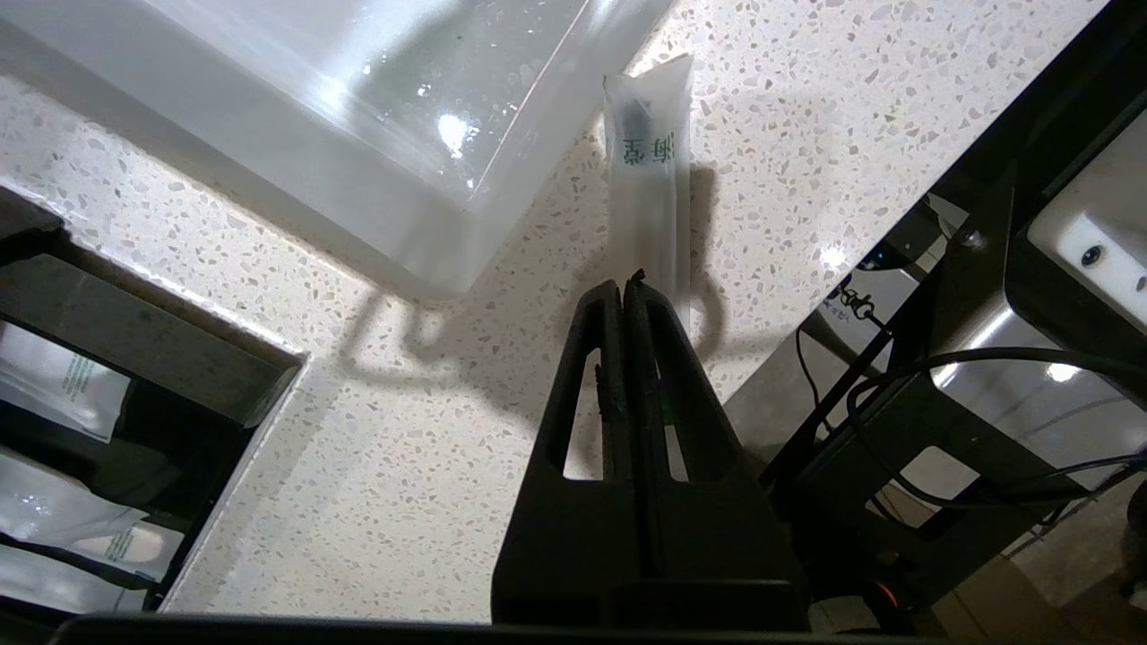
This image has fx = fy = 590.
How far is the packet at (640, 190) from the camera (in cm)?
23.6
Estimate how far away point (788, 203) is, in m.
0.241
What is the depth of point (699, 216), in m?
0.242
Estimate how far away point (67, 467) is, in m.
0.260
